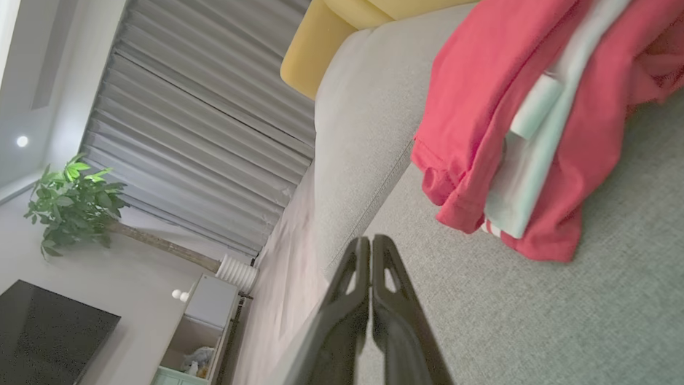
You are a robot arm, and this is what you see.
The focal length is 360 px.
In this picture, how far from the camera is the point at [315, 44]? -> The distance from the camera to the point at [315, 44] is 262.8 cm.
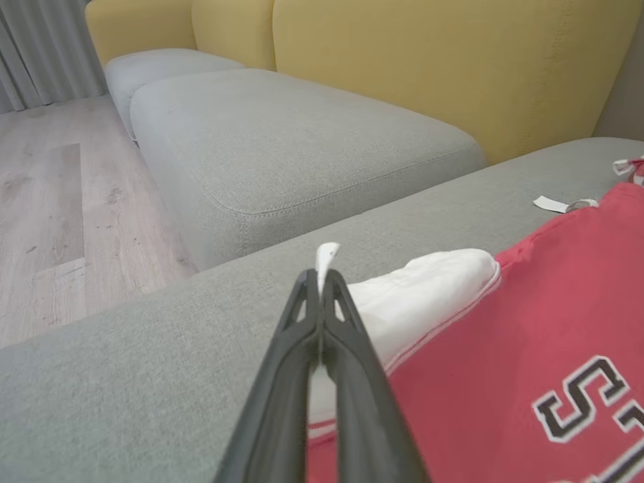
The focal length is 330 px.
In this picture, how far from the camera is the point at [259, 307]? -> The distance from the camera to the point at [259, 307] is 24.8 cm.
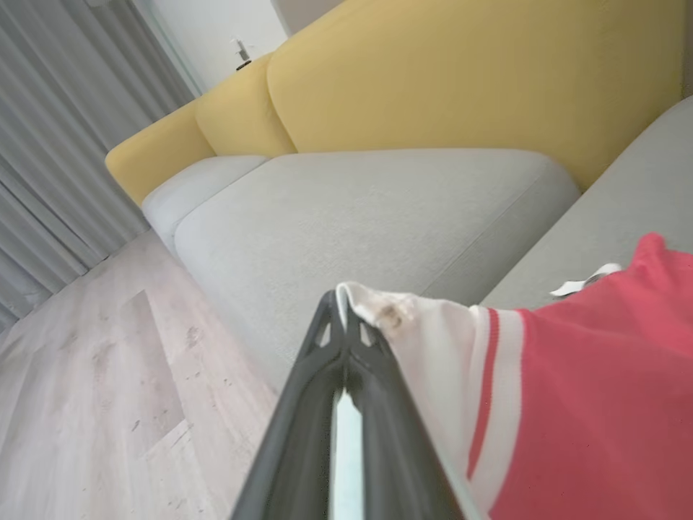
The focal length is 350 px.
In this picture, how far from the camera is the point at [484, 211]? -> The distance from the camera to the point at [484, 211] is 51.0 cm.
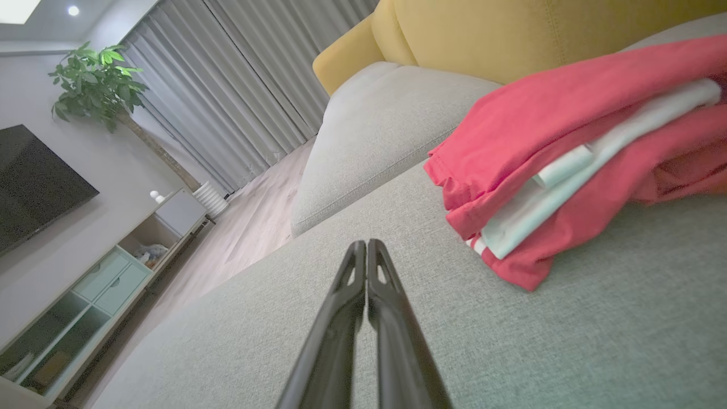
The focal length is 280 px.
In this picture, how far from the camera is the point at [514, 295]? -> The distance from the camera to the point at [514, 295] is 16.2 cm.
